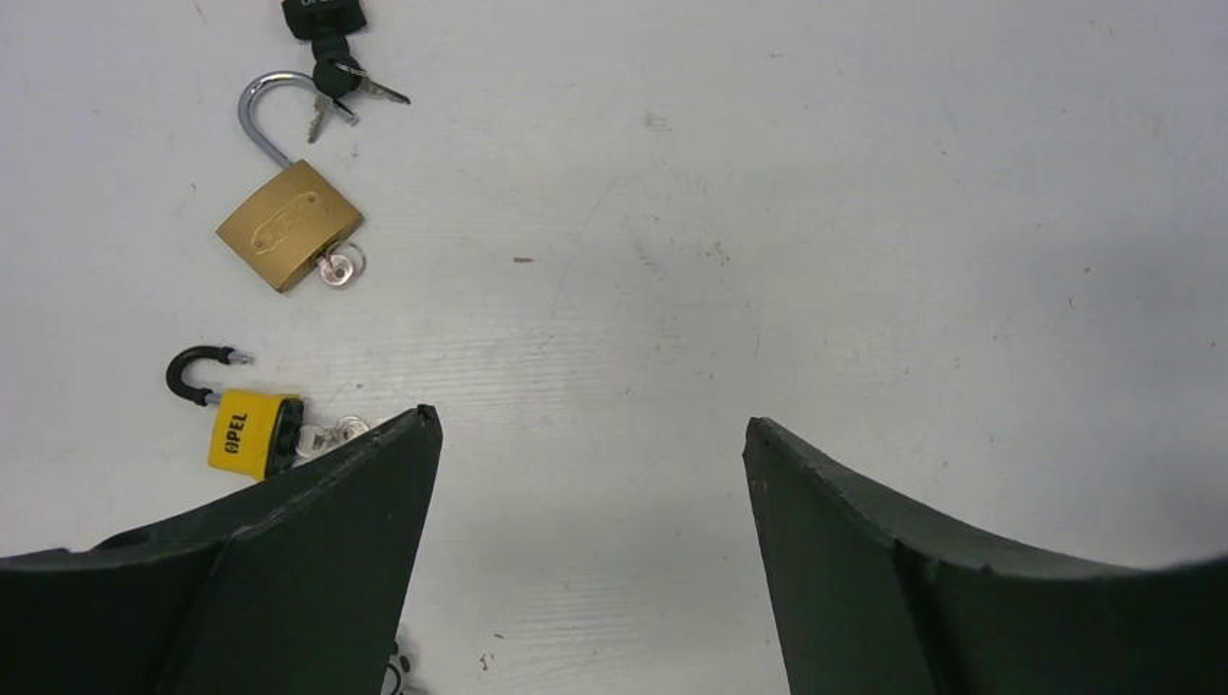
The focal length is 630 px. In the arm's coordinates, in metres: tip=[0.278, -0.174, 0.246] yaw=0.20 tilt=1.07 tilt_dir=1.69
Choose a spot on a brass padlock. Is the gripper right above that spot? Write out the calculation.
Brass padlock: pixel (287, 230)
Where the gripper would land: (549, 451)
Gap right in the image ≈ -0.157 m
Gap up in the image ≈ 0.123 m
Image right, in the arm's axes = (cos(yaw), sin(yaw)) = (cos(0.20), sin(0.20)) = (0.980, 0.199)
Image up, in the arm's axes = (-sin(yaw), cos(yaw)) = (-0.199, 0.980)
Move = gap right × image right + gap up × image up = -0.157 × (0.980, 0.199) + 0.123 × (-0.199, 0.980) = (-0.178, 0.089) m
Goal = tip + move = (0.278, -0.174) + (-0.178, 0.089) = (0.100, -0.085) m
Length of the move = √((-0.178)² + 0.089²) = 0.199 m
Lined up (within 0.02 m)? 0.199 ≥ 0.02, so no
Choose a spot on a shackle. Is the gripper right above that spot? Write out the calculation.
Shackle: pixel (278, 78)
Where the gripper would land: (549, 451)
Gap right in the image ≈ -0.177 m
Gap up in the image ≈ 0.227 m
Image right, in the arm's axes = (cos(yaw), sin(yaw)) = (cos(0.20), sin(0.20)) = (0.980, 0.199)
Image up, in the arm's axes = (-sin(yaw), cos(yaw)) = (-0.199, 0.980)
Move = gap right × image right + gap up × image up = -0.177 × (0.980, 0.199) + 0.227 × (-0.199, 0.980) = (-0.219, 0.187) m
Goal = tip + move = (0.278, -0.174) + (-0.219, 0.187) = (0.059, 0.013) m
Length of the move = √((-0.219)² + 0.187²) = 0.288 m
Lined up (within 0.02 m)? 0.288 ≥ 0.02, so no
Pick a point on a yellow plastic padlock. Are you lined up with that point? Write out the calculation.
Yellow plastic padlock: pixel (258, 426)
Where the gripper would land: (549, 451)
Gap right in the image ≈ -0.157 m
Gap up in the image ≈ 0.009 m
Image right, in the arm's axes = (cos(yaw), sin(yaw)) = (cos(0.20), sin(0.20)) = (0.980, 0.199)
Image up, in the arm's axes = (-sin(yaw), cos(yaw)) = (-0.199, 0.980)
Move = gap right × image right + gap up × image up = -0.157 × (0.980, 0.199) + 0.009 × (-0.199, 0.980) = (-0.156, -0.022) m
Goal = tip + move = (0.278, -0.174) + (-0.156, -0.022) = (0.122, -0.196) m
Length of the move = √((-0.156)² + (-0.022)²) = 0.158 m
Lined up (within 0.02 m)? 0.158 ≥ 0.02, so no
